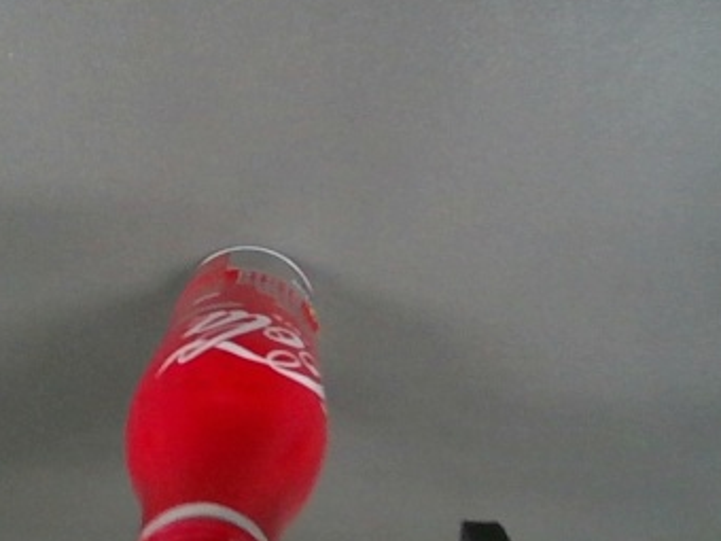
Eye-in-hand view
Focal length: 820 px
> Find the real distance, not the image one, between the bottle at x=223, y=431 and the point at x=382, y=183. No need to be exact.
0.15 meters
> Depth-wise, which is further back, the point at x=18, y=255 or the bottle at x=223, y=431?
the point at x=18, y=255
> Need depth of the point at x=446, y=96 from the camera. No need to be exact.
0.30 meters
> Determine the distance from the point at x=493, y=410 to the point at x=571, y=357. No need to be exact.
0.04 meters
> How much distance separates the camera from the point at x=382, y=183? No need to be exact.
0.30 meters
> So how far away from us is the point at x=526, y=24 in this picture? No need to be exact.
0.30 meters
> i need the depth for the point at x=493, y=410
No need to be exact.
0.33 meters
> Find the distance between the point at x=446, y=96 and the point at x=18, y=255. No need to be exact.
0.17 meters
